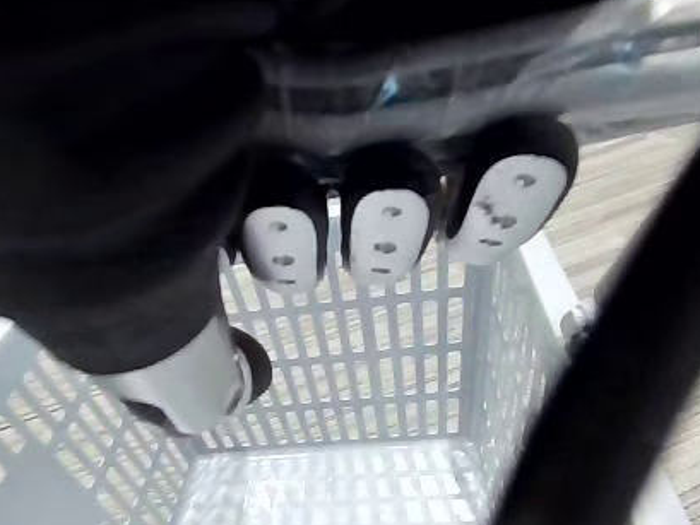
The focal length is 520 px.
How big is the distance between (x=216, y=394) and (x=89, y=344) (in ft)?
0.101

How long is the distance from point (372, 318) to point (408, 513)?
0.131 m

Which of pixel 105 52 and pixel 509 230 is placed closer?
pixel 105 52

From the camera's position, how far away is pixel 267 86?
0.074 m

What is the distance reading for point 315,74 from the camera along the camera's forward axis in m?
0.073

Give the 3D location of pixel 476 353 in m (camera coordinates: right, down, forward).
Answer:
(0.075, 0.055, 0.320)

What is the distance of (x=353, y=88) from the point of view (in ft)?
0.245

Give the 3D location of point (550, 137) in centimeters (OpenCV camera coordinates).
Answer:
(2.8, -1.8, 7.9)

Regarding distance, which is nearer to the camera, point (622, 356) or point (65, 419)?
point (622, 356)

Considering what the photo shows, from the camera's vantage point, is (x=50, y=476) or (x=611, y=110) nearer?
(x=611, y=110)

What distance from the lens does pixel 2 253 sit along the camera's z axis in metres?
0.057

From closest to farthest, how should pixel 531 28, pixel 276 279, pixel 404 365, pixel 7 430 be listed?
pixel 531 28, pixel 276 279, pixel 7 430, pixel 404 365

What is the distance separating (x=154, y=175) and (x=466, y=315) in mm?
269

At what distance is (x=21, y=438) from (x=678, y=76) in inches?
10.23

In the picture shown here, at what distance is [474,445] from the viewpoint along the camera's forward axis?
360mm

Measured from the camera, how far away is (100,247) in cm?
6.0

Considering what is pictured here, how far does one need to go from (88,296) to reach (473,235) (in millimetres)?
65

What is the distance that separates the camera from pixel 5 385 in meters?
0.211

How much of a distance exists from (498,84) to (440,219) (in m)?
0.029

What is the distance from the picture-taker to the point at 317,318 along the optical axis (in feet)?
1.093

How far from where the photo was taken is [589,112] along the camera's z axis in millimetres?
80

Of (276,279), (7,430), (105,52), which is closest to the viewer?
(105,52)

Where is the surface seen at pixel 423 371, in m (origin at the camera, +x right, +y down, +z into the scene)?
(0.047, 0.071, 0.338)
